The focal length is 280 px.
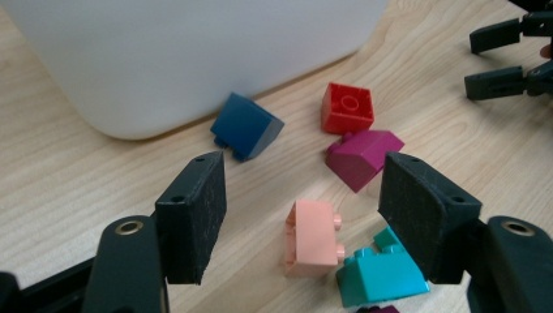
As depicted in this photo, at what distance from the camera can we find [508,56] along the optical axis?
0.312 meters

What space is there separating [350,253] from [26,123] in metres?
0.214

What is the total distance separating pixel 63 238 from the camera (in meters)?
0.145

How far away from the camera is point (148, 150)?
179 mm

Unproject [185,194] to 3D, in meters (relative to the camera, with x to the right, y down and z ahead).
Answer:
(-0.023, 0.010, 0.072)

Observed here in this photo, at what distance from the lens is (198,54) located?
14.4cm

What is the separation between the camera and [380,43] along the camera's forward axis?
0.285m

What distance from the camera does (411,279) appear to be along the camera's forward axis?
0.424 ft

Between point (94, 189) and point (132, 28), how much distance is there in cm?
9.6

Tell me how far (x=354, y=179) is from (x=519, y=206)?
129 mm

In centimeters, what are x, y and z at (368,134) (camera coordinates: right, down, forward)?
(6.0, -1.4, 18.4)

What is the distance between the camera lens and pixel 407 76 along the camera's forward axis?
0.264 meters

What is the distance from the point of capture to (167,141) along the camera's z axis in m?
0.185

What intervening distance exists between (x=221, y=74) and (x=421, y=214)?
132 millimetres

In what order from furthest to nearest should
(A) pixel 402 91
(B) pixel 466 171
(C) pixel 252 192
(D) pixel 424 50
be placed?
(D) pixel 424 50, (A) pixel 402 91, (B) pixel 466 171, (C) pixel 252 192

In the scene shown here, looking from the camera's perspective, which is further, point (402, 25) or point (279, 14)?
point (402, 25)

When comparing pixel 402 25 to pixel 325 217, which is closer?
pixel 325 217

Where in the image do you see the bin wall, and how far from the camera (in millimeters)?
(196, 52), 142 millimeters
